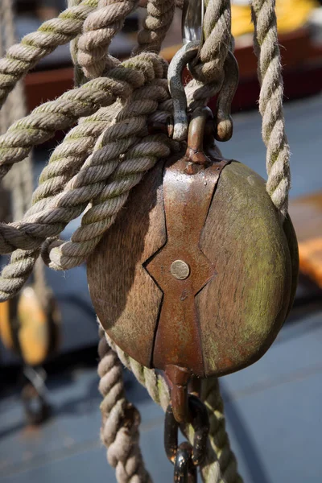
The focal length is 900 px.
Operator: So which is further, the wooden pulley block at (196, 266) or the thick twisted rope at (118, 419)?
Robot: the thick twisted rope
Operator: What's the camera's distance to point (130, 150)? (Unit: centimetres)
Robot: 70.0 cm
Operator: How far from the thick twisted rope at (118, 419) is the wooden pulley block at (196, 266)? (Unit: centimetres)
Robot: 19.5 cm
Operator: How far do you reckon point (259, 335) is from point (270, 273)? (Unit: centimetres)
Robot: 4.9 cm
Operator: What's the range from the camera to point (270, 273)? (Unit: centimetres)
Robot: 68.0 cm
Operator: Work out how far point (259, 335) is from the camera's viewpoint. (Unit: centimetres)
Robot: 68.9 cm
